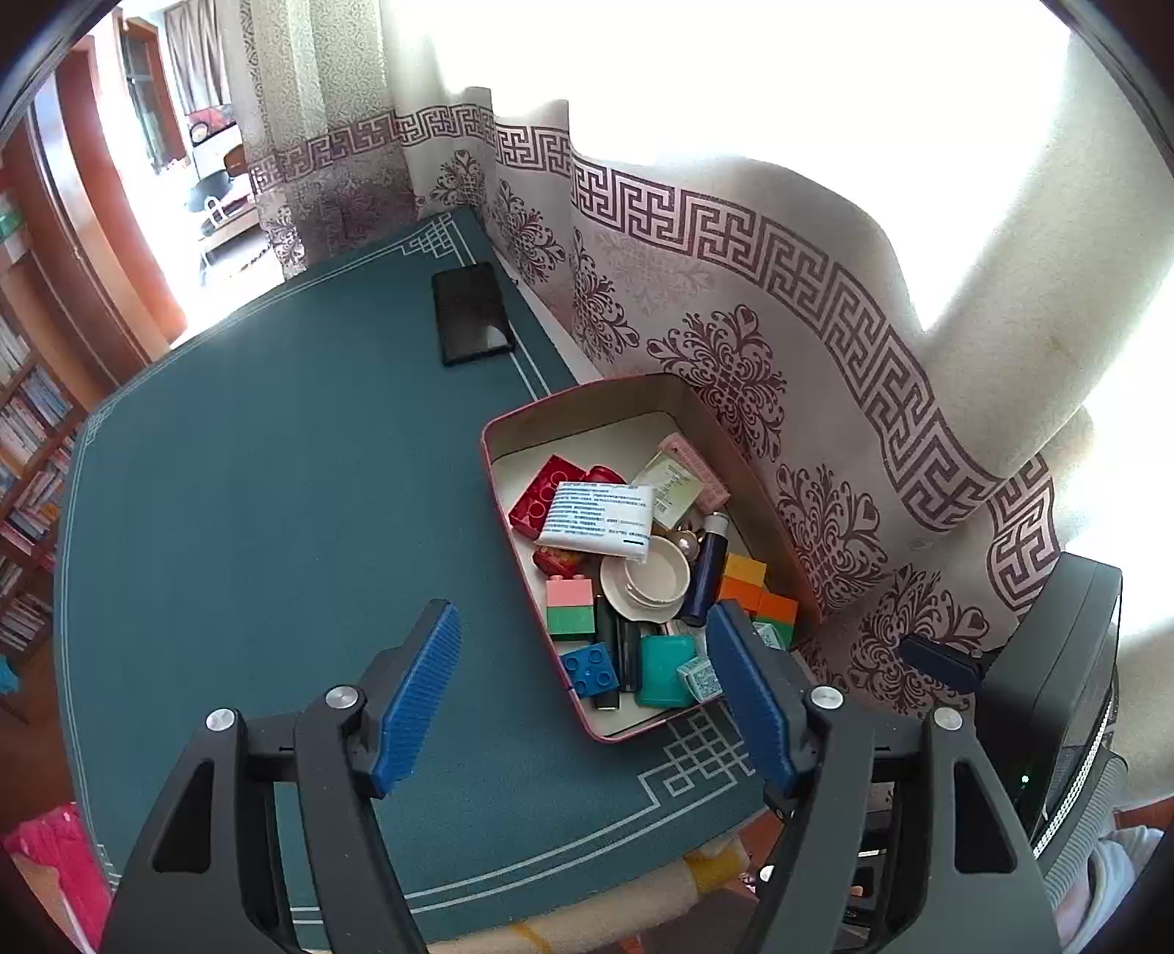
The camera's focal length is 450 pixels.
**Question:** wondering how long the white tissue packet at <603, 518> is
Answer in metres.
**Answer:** 0.072

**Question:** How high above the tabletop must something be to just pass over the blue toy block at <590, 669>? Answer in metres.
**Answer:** 0.045

